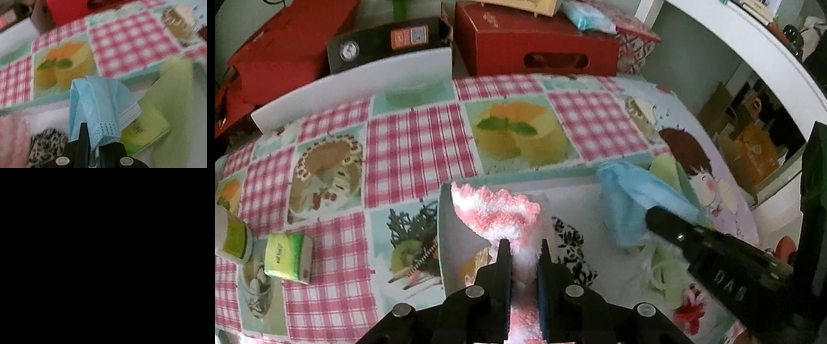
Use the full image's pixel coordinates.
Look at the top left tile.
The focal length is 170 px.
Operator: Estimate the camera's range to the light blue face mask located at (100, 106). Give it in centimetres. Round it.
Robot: about 11 centimetres
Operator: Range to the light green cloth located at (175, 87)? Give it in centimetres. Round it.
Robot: about 18 centimetres
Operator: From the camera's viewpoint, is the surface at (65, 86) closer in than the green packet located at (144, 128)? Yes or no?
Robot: no
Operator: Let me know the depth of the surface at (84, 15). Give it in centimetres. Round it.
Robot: about 41 centimetres
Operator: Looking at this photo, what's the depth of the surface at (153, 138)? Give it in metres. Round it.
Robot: about 0.16 metres
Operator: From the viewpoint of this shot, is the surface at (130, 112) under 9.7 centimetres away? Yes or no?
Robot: no
